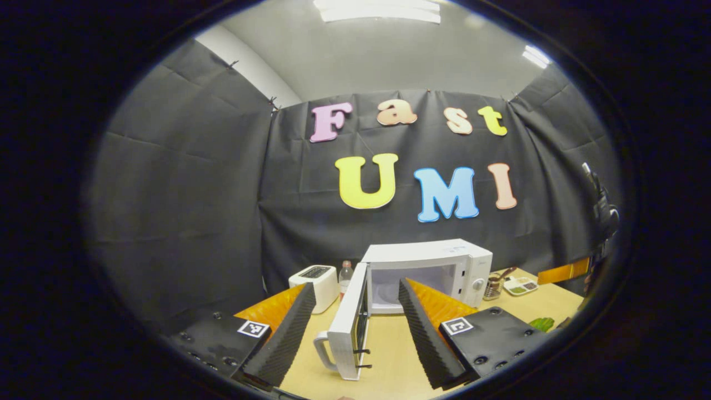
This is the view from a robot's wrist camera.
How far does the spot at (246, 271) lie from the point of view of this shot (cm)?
79.4 cm
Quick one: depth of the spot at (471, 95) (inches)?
37.3 in
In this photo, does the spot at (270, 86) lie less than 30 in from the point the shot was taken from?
no
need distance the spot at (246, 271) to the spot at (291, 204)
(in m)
0.530 m
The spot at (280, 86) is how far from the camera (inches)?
73.0 in
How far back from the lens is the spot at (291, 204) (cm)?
99.3 cm
